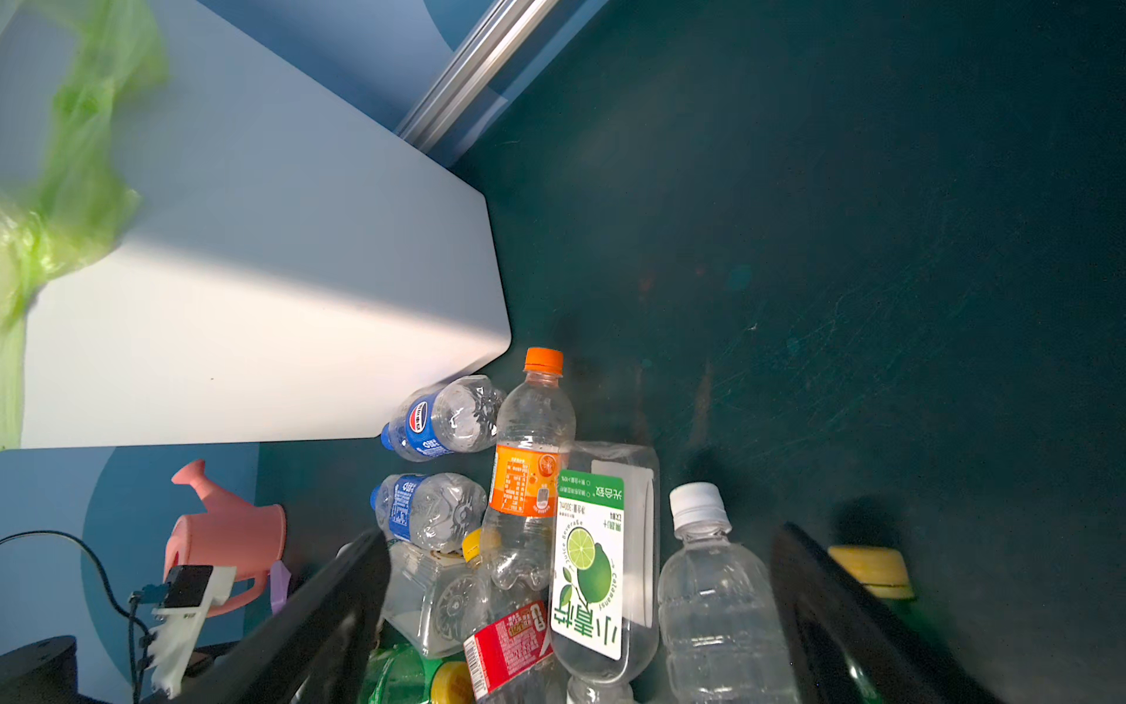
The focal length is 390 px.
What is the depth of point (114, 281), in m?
0.187
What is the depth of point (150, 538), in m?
0.622
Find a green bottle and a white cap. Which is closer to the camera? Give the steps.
Green bottle: at (877, 568), depth ≈ 17.6 cm
White cap: at (694, 500), depth ≈ 22.7 cm
Compare the depths: 17.6 < 22.7
Answer: green bottle
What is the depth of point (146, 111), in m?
0.203
